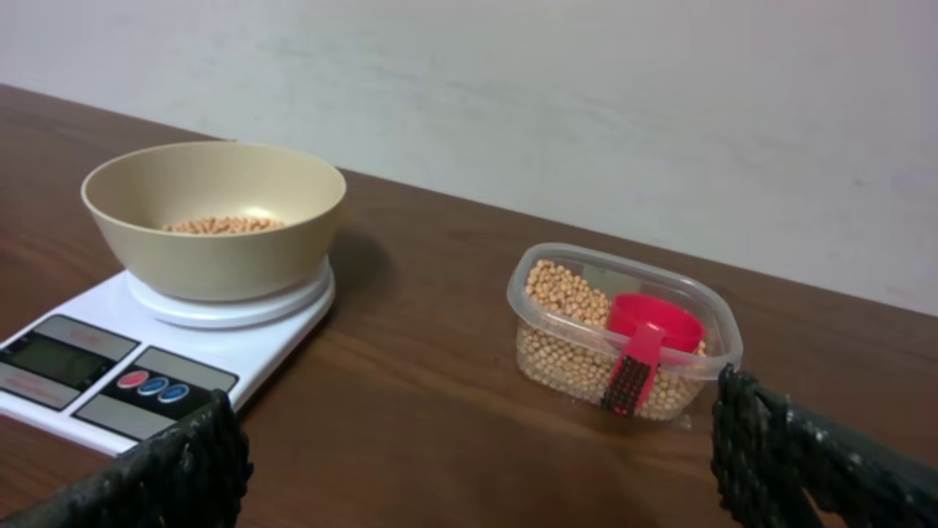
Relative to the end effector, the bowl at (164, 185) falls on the left.
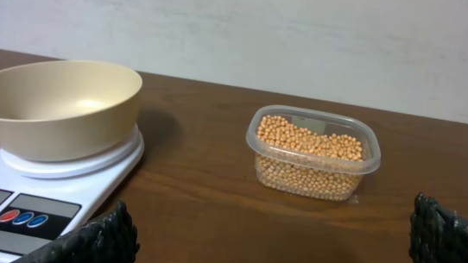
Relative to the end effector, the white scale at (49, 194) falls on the left.
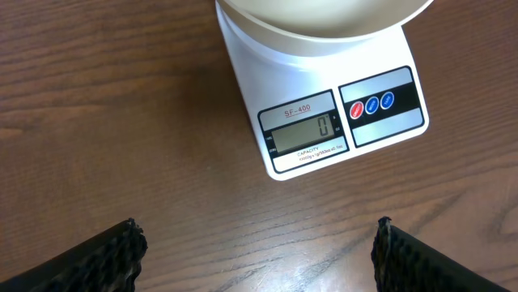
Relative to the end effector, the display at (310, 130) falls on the right.
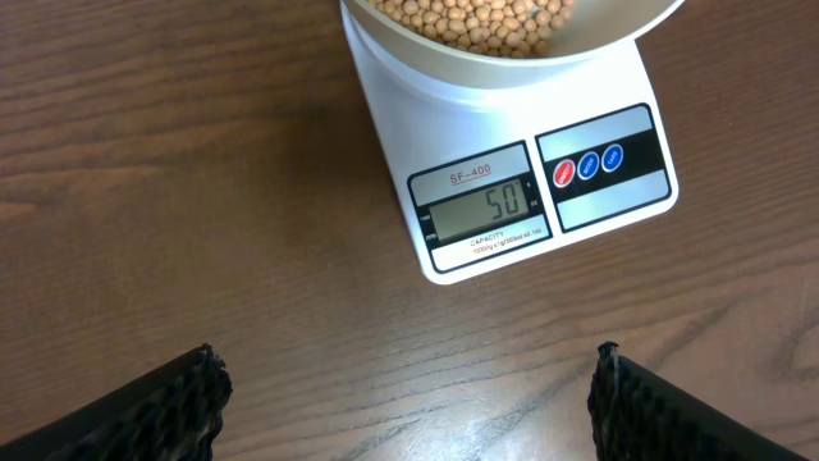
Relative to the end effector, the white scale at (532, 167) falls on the right.
